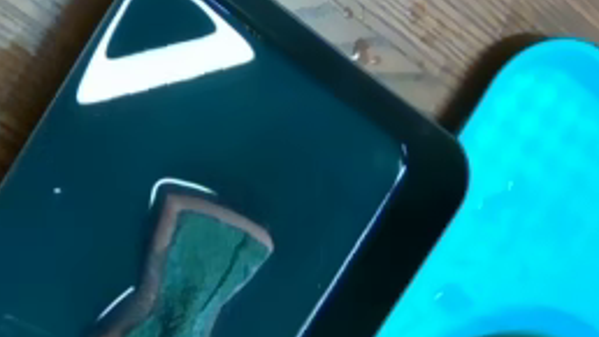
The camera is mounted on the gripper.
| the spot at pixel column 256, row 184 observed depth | 36.0 centimeters |
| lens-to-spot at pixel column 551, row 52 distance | 41.3 centimeters |
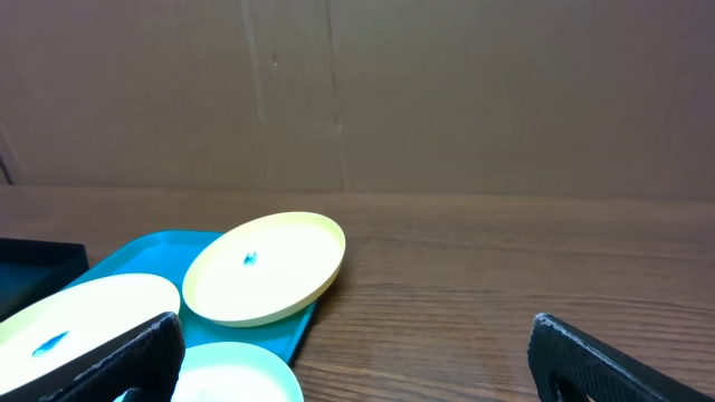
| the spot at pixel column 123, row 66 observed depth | 66.6 centimeters |
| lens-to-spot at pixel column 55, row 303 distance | 38.7 centimeters |
